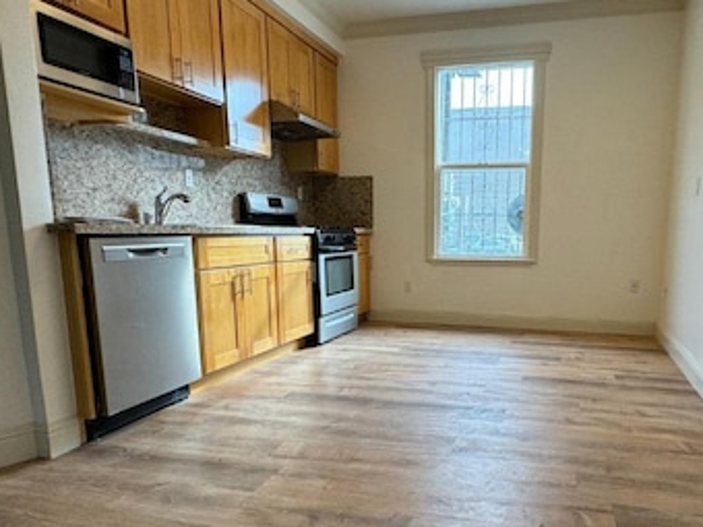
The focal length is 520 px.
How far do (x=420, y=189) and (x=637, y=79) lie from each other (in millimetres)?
2012

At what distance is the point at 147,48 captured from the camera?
3029 mm

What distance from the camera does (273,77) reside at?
4.16m

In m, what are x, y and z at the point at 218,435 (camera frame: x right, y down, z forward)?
(-0.56, 0.77, 2.31)

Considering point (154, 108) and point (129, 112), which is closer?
point (129, 112)

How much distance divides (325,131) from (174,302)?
235 centimetres

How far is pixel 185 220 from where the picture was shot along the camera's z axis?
371 centimetres

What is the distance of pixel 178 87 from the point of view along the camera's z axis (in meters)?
3.24

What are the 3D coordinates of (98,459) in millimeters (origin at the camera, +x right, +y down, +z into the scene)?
(-965, 788, 2130)

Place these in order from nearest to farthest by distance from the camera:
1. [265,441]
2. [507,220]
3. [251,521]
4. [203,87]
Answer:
[251,521] < [265,441] < [203,87] < [507,220]

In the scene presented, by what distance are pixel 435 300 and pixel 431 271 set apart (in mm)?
278

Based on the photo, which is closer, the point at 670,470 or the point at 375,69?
the point at 670,470

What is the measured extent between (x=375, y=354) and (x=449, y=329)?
3.74ft

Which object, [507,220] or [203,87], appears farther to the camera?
[507,220]

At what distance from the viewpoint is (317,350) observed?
12.8 ft

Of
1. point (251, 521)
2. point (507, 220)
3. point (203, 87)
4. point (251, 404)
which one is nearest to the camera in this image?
point (251, 521)

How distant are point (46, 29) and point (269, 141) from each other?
1835mm

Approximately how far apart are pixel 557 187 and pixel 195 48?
2.90m

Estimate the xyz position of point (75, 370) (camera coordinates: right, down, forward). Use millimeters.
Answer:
(-1115, 472, 2329)

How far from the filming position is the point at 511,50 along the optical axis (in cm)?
445

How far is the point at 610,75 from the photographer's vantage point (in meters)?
4.16

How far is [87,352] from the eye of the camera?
7.64ft

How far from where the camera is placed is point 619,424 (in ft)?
7.02
